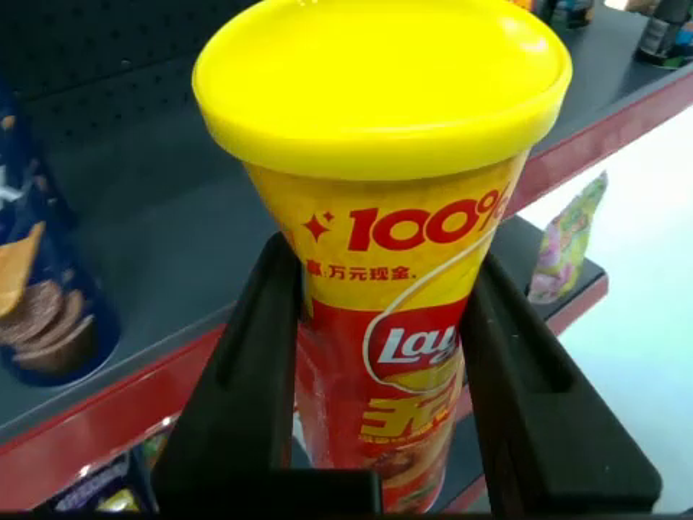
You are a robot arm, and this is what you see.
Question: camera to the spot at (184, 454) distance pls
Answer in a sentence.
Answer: Seen from the camera, the spot at (184, 454) lies at a depth of 2.6 in.

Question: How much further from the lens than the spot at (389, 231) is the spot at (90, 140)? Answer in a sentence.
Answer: The spot at (90, 140) is farther from the camera than the spot at (389, 231) by 15.0 in.

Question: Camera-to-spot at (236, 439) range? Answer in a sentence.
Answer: The range from the camera to the spot at (236, 439) is 2.7 in.

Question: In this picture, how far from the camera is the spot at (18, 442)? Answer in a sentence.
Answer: From where the picture was taken, the spot at (18, 442) is about 9.2 in away.

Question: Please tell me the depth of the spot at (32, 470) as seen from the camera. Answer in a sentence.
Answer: Seen from the camera, the spot at (32, 470) lies at a depth of 9.4 in.

